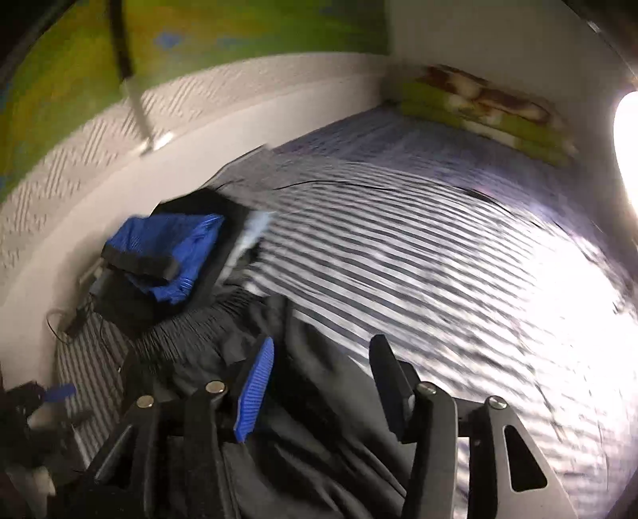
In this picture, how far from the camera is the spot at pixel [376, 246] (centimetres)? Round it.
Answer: Approximately 39 cm
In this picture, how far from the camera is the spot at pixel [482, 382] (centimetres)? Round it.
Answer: Approximately 22 cm
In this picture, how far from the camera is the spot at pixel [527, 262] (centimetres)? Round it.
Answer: Approximately 32 cm
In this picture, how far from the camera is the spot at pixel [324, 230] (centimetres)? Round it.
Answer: Approximately 43 cm
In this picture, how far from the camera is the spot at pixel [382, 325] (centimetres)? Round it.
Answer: Approximately 30 cm
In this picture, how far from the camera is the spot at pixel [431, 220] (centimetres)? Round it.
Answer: Approximately 42 cm
